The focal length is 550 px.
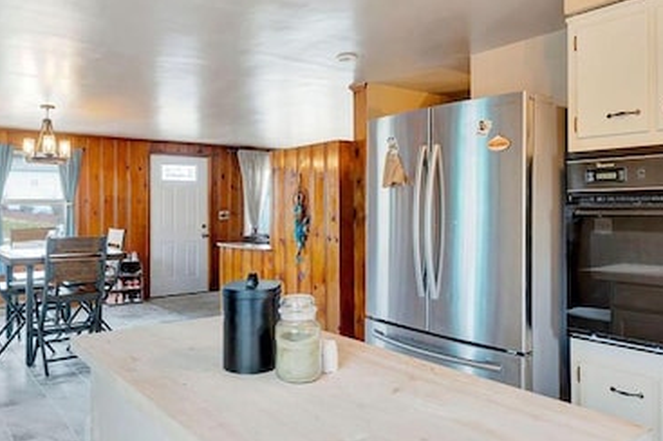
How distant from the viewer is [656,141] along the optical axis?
2180mm

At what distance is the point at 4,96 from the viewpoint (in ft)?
14.5

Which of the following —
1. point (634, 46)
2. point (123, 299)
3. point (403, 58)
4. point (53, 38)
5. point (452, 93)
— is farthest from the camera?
point (123, 299)

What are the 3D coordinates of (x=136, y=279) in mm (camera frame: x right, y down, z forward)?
(-2647, 792, 7253)

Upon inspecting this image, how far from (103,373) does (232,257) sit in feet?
14.6

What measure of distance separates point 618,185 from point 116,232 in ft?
19.7

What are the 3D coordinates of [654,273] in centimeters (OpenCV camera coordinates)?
(118, 19, 222)

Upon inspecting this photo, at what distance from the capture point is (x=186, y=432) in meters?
1.03

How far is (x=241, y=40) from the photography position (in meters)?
3.04

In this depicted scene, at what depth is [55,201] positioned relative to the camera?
22.2ft

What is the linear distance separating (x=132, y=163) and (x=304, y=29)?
17.3 ft

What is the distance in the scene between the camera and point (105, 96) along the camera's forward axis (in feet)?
14.8

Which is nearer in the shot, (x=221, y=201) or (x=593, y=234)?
(x=593, y=234)

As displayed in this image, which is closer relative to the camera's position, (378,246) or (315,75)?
(378,246)

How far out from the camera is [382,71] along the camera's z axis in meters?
3.78

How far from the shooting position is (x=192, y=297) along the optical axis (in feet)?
25.8

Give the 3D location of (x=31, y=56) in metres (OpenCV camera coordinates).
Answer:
(-1.89, -1.03, 3.27)

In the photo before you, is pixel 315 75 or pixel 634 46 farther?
pixel 315 75

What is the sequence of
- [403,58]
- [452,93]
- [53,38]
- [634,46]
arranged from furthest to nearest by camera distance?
1. [452,93]
2. [403,58]
3. [53,38]
4. [634,46]

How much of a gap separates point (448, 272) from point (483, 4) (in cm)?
128

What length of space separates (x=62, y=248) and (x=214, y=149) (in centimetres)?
432

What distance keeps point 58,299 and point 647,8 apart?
428cm

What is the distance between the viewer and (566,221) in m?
2.46
